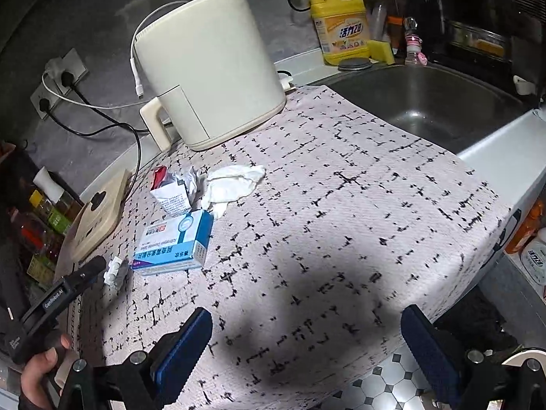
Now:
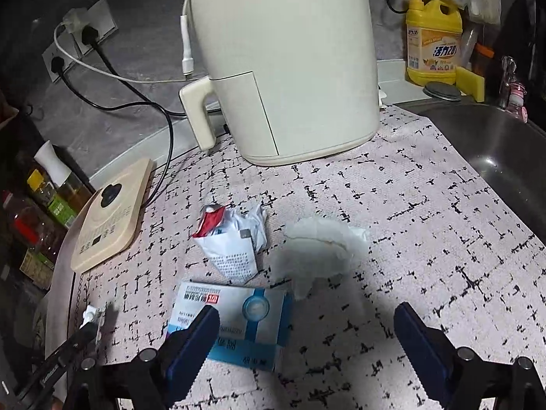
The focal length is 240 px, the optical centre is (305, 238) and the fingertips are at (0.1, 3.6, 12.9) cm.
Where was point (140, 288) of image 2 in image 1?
[121, 251]
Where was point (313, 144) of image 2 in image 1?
[232, 125]
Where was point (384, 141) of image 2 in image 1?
[289, 111]
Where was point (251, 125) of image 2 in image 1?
[187, 122]
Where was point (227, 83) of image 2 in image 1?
[166, 97]
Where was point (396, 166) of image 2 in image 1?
[293, 124]
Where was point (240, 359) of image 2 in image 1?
[173, 256]
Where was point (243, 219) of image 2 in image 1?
[181, 176]
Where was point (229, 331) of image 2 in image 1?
[169, 242]
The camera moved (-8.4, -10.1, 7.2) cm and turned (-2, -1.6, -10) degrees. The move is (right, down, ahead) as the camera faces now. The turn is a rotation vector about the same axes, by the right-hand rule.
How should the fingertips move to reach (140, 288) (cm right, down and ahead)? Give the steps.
Same point in image 1: (121, 251)
Lens distortion: too large to triangulate
Depth by eye ~ 23.6 cm
Right of the camera ~ -20.0 cm
Down from the camera ~ 6.0 cm
From the fingertips = (right, down, depth) - fingertips = (-20.0, 6.0, 23.6) - (0.1, 3.6, 12.9) = (-20.1, 2.4, 10.7) cm
If I closed now, would that point be between the fingertips? no
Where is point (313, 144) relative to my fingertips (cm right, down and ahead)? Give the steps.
Same point in image 1: (232, 125)
Lens distortion: too large to triangulate
Depth by eye ~ 26.5 cm
Right of the camera ~ 1.0 cm
Down from the camera ~ -11.1 cm
From the fingertips = (right, down, depth) - fingertips = (1.0, -11.1, 26.5) - (0.1, 3.6, 12.9) = (0.9, -14.7, 13.6) cm
If I closed now, would that point be between the fingertips? no
